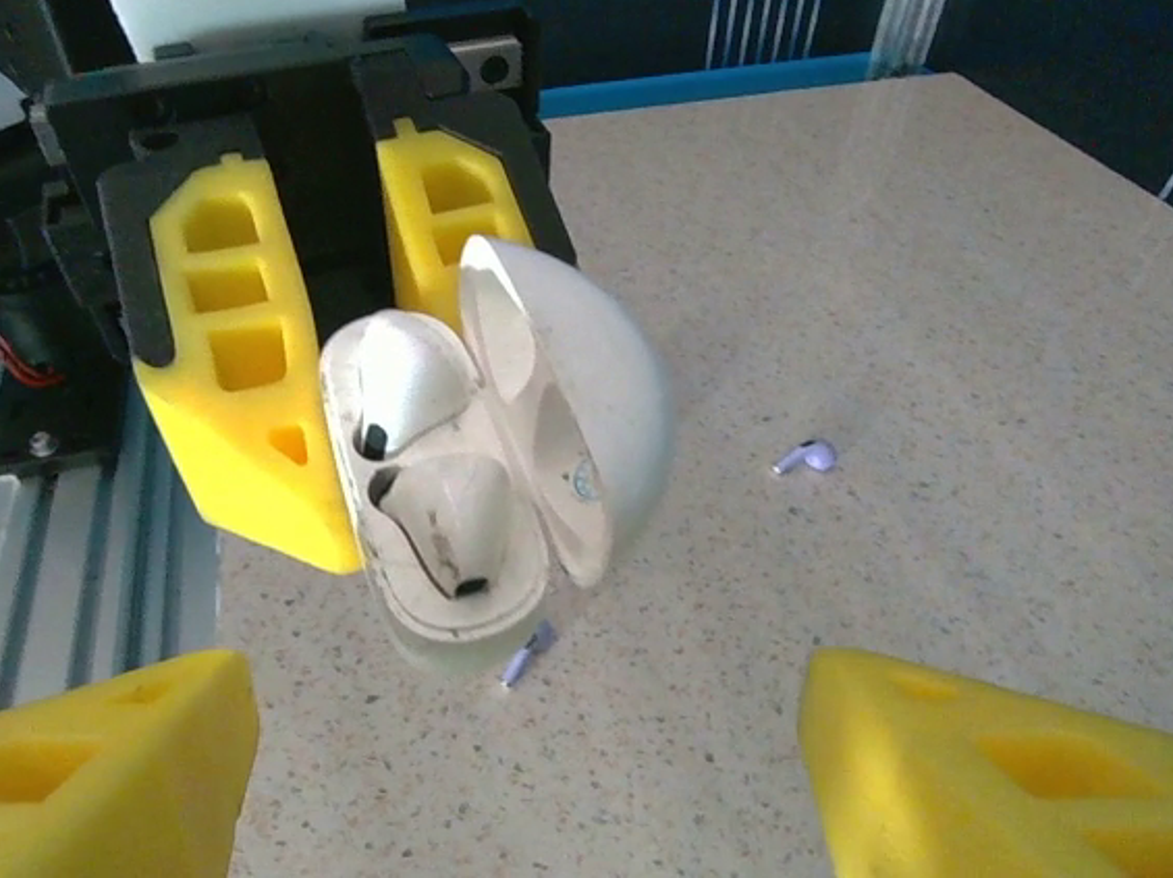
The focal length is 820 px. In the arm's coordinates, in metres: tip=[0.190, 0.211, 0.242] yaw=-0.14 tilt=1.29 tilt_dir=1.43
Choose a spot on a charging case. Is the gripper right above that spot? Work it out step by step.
Charging case: pixel (567, 405)
Where the gripper would land: (525, 690)
Error right in the image ~ 0.005 m
Error up in the image ~ 0.021 m
Image right, in the arm's axes = (cos(yaw), sin(yaw)) = (cos(-0.14), sin(-0.14)) = (0.990, -0.140)
Image up, in the arm's axes = (-sin(yaw), cos(yaw)) = (0.140, 0.990)
Move = error right * image right + error up * image up = 0.005 * (0.990, -0.140) + 0.021 * (0.140, 0.990) = (0.008, 0.020) m
Target = tip + move = (0.190, 0.211) + (0.008, 0.020) = (0.198, 0.231) m
Length of the move = sqrt(0.008**2 + 0.020**2) = 0.022 m
Lined up (within 0.02 m)? 0.022 >= 0.02, so no
